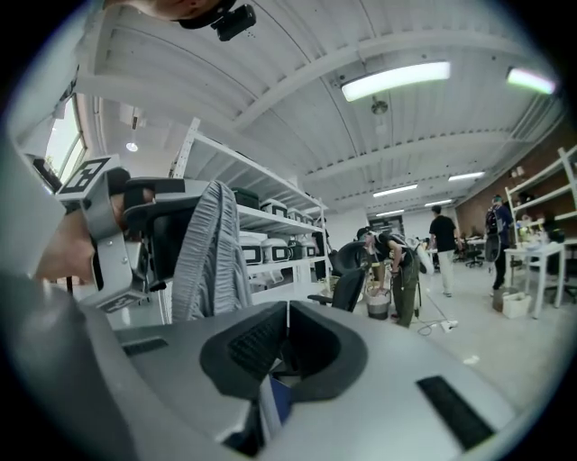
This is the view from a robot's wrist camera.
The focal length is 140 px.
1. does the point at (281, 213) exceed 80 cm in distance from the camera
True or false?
True
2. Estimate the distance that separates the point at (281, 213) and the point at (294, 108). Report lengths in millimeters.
Approximately 1402 mm
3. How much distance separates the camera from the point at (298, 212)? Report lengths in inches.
Approximately 68.6 in
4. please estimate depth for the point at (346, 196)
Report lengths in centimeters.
Approximately 427.6 cm
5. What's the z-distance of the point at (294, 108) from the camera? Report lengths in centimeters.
Approximately 138.2 cm
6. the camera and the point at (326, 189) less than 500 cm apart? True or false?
True
